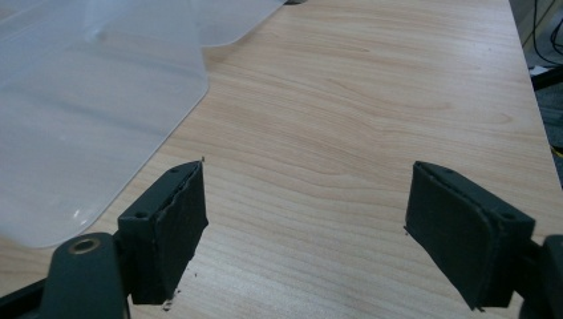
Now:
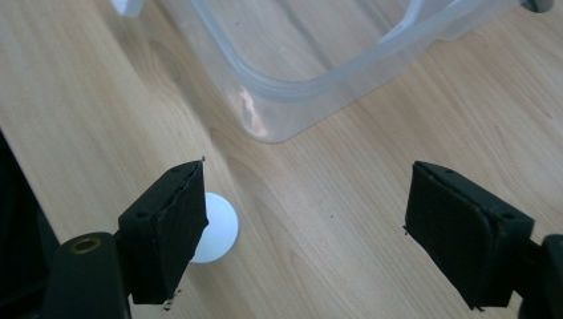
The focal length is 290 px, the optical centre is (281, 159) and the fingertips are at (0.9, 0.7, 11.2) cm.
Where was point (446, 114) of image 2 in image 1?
[275, 96]
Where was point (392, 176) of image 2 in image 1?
[251, 179]
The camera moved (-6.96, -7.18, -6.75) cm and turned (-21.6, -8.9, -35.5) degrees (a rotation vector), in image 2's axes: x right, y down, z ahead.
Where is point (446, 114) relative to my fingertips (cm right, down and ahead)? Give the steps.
Same point in image 1: (275, 96)
Lens distortion: small
Without the rotation = (275, 96) rotated by (21.6, 8.9, 35.5) degrees = (403, -5)
Shift in y = -5 - 114 = -119 px
Pixels from centre = -5 - 159 = -164 px
Depth = (focal length × move down - pixels from centre × move ahead) / shift = (290 × (-7.18) - (-164) × (-6.75)) / (-119) = (-2082.2 - 1107) / (-119) = -3189.2 / (-119) = 26.8 cm
Right of the camera ≈ 15.5 cm
Down from the camera ≈ -4.1 cm
From the fingertips = (right, down, depth) - fingertips = (15.5, -4.1, 26.8) - (0.9, 0.7, 11.2) = (14.6, -4.8, 15.6) cm
Between the fingers? no
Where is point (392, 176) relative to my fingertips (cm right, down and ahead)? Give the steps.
Same point in image 1: (251, 179)
Lens distortion: small
Without the rotation = (251, 179) rotated by (21.6, 8.9, 35.5) degrees = (321, 65)
Shift in y = 65 - 176 = -111 px
Pixels from centre = 65 - 159 = -94 px
Depth = (focal length × move down - pixels from centre × move ahead) / shift = (290 × (-7.18) - (-94) × (-6.75)) / (-111) = (-2082.2 - 634.5) / (-111) = -2716.7 / (-111) = 24.5 cm
Right of the camera = (x - centre x) × depth / focal length = (392 - 281) × 24.5 / 290 = 9.4 cm
Down from the camera = (y - centre y) × depth / focal length = (176 - 159) × 24.5 / 290 = 1.4 cm
From the fingertips = (right, down, depth) - fingertips = (9.4, 1.4, 24.5) - (0.9, 0.7, 11.2) = (8.5, 0.7, 13.3) cm
Between the fingers? no
